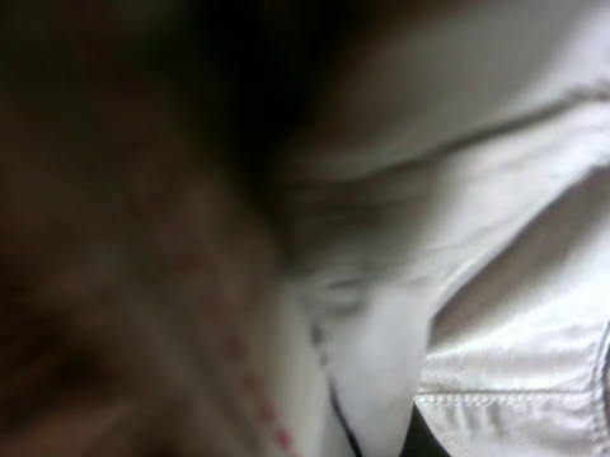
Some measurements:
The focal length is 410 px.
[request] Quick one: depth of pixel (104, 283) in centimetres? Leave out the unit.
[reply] 9.3
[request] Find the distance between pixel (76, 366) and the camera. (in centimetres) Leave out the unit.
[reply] 9.2
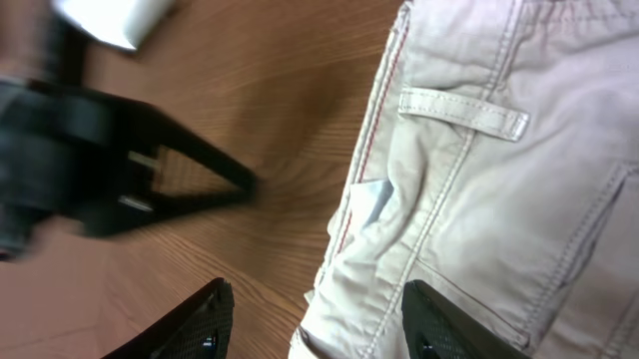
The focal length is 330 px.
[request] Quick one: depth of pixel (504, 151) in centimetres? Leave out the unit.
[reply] 18.3
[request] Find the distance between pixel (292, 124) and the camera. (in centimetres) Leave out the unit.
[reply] 31.7
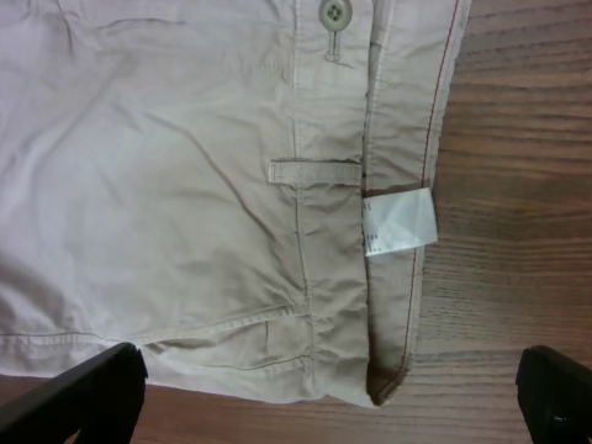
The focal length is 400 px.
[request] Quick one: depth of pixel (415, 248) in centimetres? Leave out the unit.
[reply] 24.2
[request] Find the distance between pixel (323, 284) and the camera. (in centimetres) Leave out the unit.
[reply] 25.7
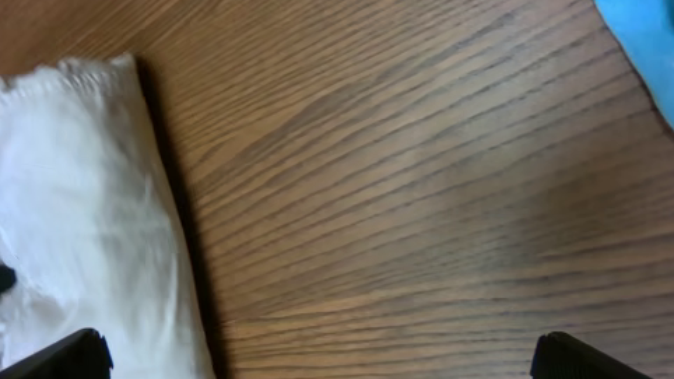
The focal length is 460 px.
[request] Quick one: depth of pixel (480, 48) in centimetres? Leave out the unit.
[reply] 23.2
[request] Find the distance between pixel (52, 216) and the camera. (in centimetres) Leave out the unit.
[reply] 30.7
